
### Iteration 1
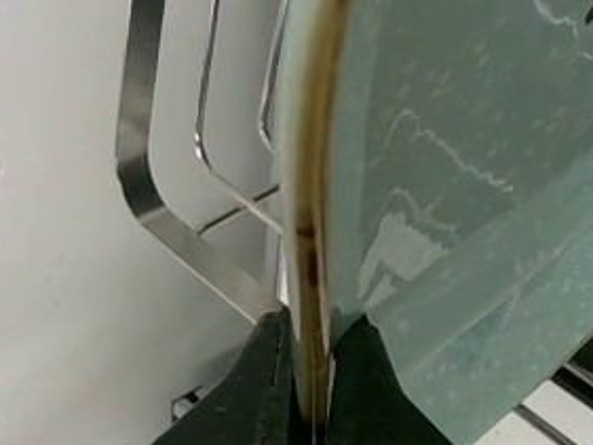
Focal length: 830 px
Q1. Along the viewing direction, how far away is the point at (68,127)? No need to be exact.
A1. Approx. 47 cm.


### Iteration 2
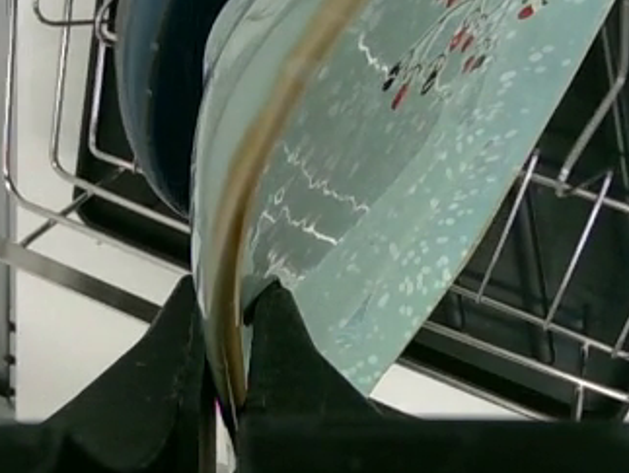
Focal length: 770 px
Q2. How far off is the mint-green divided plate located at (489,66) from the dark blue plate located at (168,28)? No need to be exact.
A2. Approx. 8 cm.

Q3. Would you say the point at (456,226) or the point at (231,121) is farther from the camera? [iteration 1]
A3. The point at (231,121).


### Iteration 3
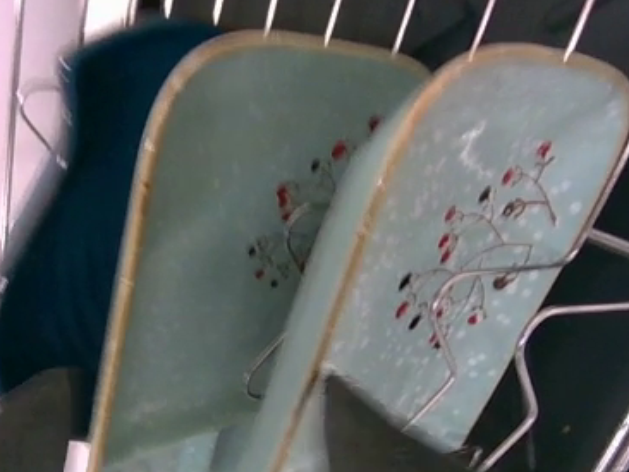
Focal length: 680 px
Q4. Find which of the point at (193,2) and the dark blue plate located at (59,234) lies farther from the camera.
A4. The point at (193,2).

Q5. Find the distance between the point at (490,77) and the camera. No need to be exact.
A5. Approx. 16 cm.

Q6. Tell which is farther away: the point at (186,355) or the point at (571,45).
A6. The point at (571,45).

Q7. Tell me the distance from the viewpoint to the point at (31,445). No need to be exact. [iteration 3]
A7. Approx. 11 cm.

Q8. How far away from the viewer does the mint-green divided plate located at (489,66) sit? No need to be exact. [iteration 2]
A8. Approx. 17 cm.

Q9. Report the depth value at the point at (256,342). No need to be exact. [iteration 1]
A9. Approx. 13 cm.

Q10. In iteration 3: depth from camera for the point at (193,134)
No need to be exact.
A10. Approx. 18 cm.

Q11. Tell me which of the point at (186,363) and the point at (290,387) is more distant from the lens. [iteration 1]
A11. The point at (186,363).

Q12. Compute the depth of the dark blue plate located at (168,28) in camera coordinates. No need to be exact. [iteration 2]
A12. Approx. 19 cm.

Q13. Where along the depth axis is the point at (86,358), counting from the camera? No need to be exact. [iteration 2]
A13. Approx. 52 cm.

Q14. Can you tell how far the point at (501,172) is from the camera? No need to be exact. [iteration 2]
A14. Approx. 20 cm.

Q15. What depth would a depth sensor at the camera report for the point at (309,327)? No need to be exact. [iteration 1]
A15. Approx. 12 cm.

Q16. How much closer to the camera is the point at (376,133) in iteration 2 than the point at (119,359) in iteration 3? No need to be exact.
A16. 5 cm.

